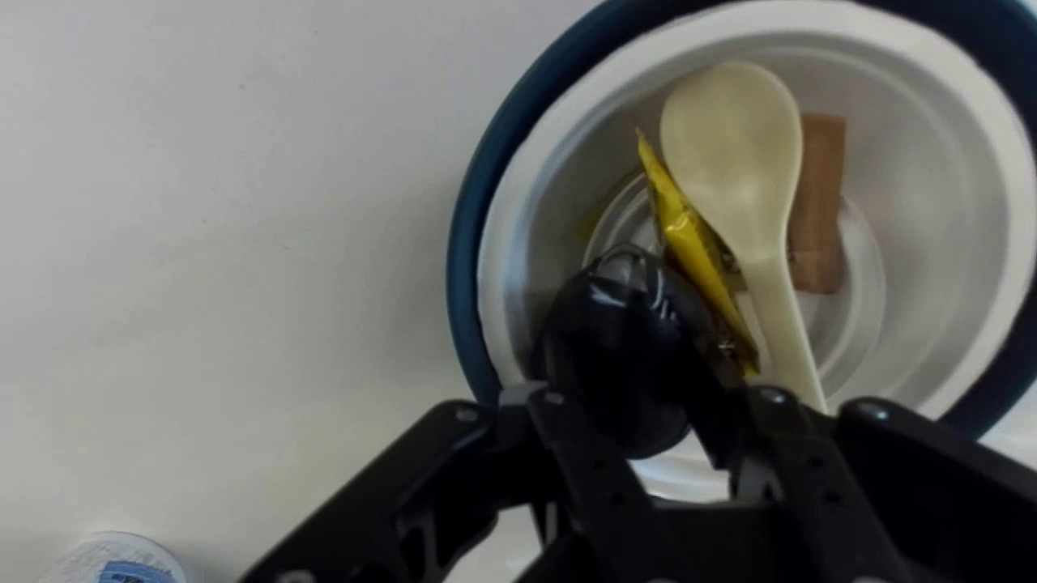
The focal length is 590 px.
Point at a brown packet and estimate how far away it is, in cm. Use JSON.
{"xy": [818, 203], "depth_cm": 17.5}
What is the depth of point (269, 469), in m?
0.278
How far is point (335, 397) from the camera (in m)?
0.261
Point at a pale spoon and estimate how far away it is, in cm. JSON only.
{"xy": [733, 138], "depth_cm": 16.4}
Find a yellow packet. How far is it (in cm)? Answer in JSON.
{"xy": [685, 231], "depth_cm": 17.8}
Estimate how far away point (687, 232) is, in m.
0.178
